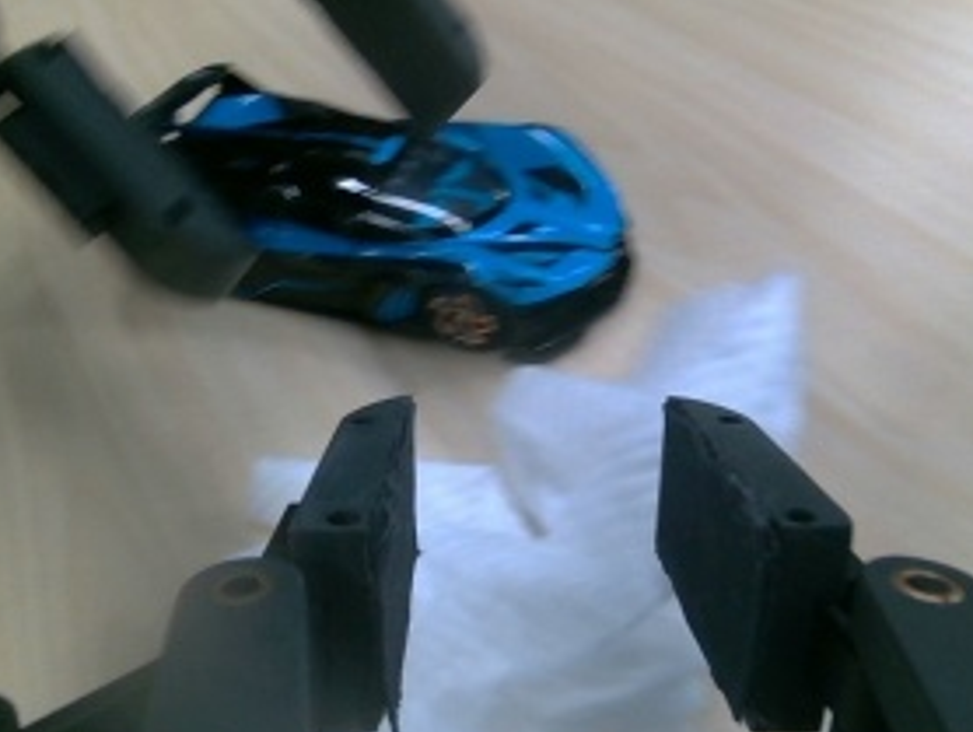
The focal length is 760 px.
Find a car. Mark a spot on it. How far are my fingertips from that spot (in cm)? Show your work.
Where the fingertips would meet: pixel (535, 456), depth ~ 11.2 cm
Car: pixel (435, 232), depth ~ 18.9 cm
Ahead = object depth - fingertip depth = 18.9 - 11.2 = 7.7 cm
Right of the fingertips ~ -1.9 cm
Down from the fingertips ~ -5.1 cm
Total distance = sqrt(ahead**2 + right**2 + down**2) = sqrt(7.7**2 + (-1.9)**2 + (-5.1)**2) = 9.4 cm
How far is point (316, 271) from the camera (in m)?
0.19
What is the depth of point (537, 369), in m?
0.19
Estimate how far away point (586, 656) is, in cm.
14.1
